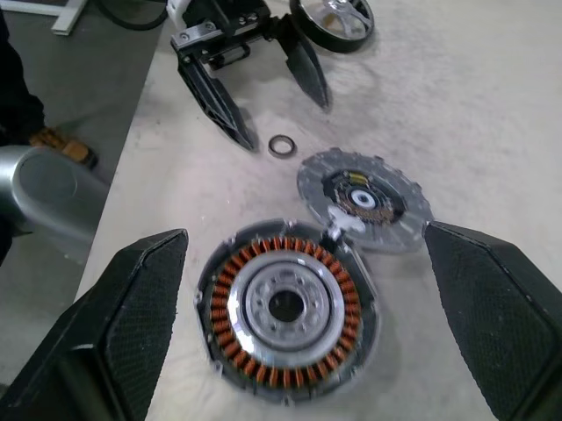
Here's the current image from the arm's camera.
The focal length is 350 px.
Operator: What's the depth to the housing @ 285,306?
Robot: Around 17.8 cm
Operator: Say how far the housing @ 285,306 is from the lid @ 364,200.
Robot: Around 9.3 cm
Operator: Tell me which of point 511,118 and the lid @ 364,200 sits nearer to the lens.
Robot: The lid @ 364,200
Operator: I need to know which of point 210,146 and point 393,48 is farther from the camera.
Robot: Point 393,48
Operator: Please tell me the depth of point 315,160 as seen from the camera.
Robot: Around 24.5 cm
